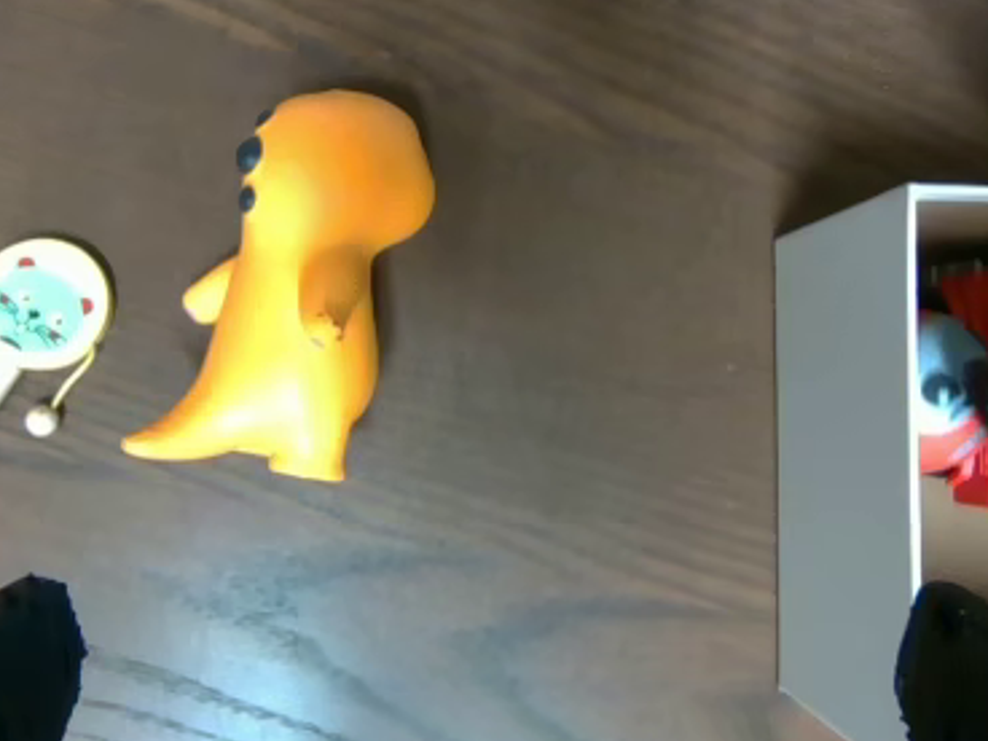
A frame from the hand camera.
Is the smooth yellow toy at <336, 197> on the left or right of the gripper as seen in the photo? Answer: Left.
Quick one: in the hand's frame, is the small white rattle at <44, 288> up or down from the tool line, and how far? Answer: Down 6.4 cm.
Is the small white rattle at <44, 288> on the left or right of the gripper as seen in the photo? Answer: Left.
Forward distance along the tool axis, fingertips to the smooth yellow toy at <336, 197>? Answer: ~21.1 cm.
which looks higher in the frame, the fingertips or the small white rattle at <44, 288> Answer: The small white rattle at <44, 288>.
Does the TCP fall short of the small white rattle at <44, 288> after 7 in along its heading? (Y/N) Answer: Y.
